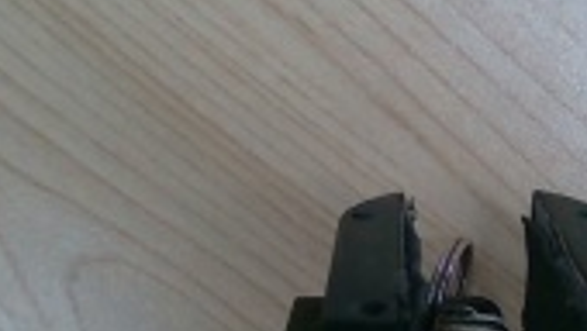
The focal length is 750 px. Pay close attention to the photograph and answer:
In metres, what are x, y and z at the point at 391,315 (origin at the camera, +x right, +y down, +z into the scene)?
(0.010, 0.015, 0.072)

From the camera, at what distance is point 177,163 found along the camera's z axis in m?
0.134

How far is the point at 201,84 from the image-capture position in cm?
13.4

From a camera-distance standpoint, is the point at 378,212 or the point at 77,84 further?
the point at 77,84

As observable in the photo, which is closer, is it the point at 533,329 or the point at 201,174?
the point at 533,329

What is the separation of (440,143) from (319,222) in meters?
0.024

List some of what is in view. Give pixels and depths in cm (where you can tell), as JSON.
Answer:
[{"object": "wooden table", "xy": [22, 60], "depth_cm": 14.2}, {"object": "ring", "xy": [457, 260]}]

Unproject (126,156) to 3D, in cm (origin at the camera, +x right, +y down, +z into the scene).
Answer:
(-2.8, -0.1, 13.6)

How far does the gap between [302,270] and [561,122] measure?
4.9 cm

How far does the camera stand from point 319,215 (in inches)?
5.00

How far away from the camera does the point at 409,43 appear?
0.410 feet

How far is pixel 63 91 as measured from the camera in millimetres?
140

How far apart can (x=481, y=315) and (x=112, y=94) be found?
7.7cm

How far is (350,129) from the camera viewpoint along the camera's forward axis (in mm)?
127

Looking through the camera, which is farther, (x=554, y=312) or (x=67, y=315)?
(x=67, y=315)

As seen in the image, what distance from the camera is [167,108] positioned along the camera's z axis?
135 millimetres

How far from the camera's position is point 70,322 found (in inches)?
5.40

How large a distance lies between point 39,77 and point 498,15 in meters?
0.081
